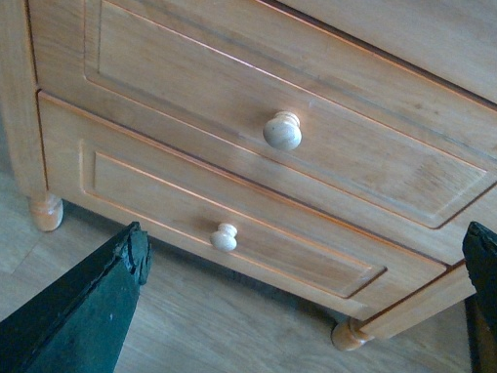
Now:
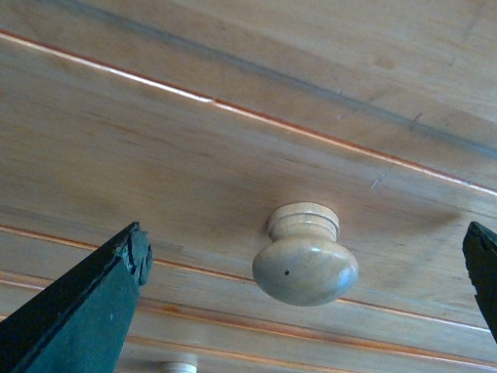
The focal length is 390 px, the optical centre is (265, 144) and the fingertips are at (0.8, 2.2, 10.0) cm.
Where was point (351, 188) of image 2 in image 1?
[302, 106]
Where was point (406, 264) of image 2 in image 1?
[332, 151]
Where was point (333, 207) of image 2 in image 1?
[297, 114]
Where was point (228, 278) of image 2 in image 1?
[256, 155]
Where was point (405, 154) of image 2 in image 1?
[318, 92]
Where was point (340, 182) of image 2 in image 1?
[297, 102]
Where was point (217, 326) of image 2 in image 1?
[250, 190]
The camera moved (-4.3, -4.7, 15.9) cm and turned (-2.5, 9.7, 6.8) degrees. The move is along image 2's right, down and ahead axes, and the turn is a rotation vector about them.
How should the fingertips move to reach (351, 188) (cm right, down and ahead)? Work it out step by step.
Same point in image 1: (302, 106)
Lens distortion: small
With the camera's turn undone = (302, 106) rotated by (2.5, -9.7, -6.8) degrees = (230, 89)
Parallax in x = 230 − 351 = -121 px
Pixels from centre = 230 − 265 = -35 px
Depth = (focal length × move right − pixels from centre × move ahead) ÷ parallax = (390 × (-4.3) − (-35) × 15.9) ÷ (-121) = (-1677 − (-556.5)) ÷ (-121) = -1120.5 ÷ (-121) = 9.3 cm
Right of the camera = (x − centre x) × depth ÷ focal length = (351 − 265) × 9.3 ÷ 390 = 2.1 cm
Down from the camera = (y − centre y) × depth ÷ focal length = (188 − 144) × 9.3 ÷ 390 = 1.0 cm
Offset = (right, down, depth) − fingertips = (2.1, 1.0, 9.3) − (0.8, 2.2, 10.0) = (1.3, -1.2, -0.7) cm
Between the fingers? maybe
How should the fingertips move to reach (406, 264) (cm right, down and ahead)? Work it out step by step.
Same point in image 1: (332, 151)
Lens distortion: small
With the camera's turn undone = (332, 151) rotated by (2.5, -9.7, -6.8) degrees = (265, 130)
Parallax in x = 265 − 406 = -141 px
Pixels from centre = 265 − 265 = 0 px
Depth = (focal length × move right − pixels from centre × move ahead) ÷ parallax = (390 × (-4.3) − 0 × 15.9) ÷ (-141) = (-1677 − 0) ÷ (-141) = -1677 ÷ (-141) = 11.9 cm
Right of the camera = (x − centre x) × depth ÷ focal length = (406 − 265) × 11.9 ÷ 390 = 4.3 cm
Down from the camera = (y − centre y) × depth ÷ focal length = (264 − 144) × 11.9 ÷ 390 = 3.7 cm
Offset = (right, down, depth) − fingertips = (4.3, 3.7, 11.9) − (0.8, 2.2, 10.0) = (3.5, 1.5, 1.9) cm
Between the fingers? no
